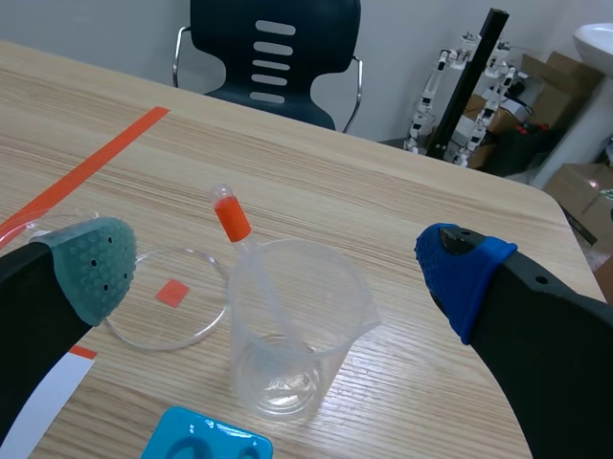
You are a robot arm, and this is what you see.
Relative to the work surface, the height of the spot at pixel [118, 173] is 0.0 inches.
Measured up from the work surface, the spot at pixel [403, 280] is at 0.0 inches.
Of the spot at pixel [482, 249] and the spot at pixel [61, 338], the spot at pixel [61, 338] is lower.
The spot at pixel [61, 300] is 6.8 inches above the work surface.
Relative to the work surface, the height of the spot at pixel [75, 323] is 6.5 inches.
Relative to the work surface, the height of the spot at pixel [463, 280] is 7.3 inches.
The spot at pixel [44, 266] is 7.2 inches above the work surface.
